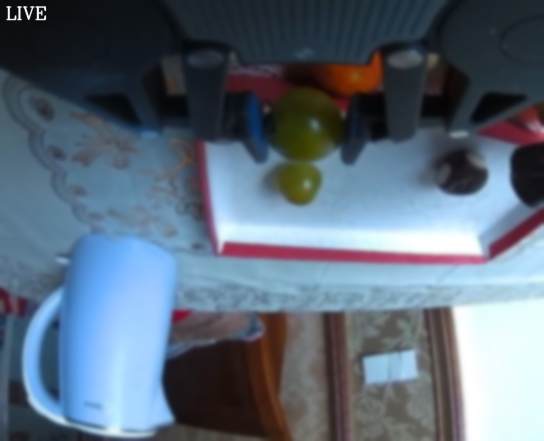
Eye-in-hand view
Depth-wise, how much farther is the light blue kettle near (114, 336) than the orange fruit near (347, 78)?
7.0 inches
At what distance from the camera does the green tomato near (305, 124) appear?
4.8 inches
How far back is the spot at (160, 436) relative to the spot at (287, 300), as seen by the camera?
40.8 inches
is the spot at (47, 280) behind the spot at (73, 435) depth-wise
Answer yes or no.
No
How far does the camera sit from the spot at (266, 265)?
17.5 inches
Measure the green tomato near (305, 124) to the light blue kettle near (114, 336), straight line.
13.0 inches
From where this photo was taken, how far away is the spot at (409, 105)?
2.9 inches
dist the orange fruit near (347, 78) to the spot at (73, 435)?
154.3 inches
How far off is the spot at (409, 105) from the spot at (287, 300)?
21.0 inches
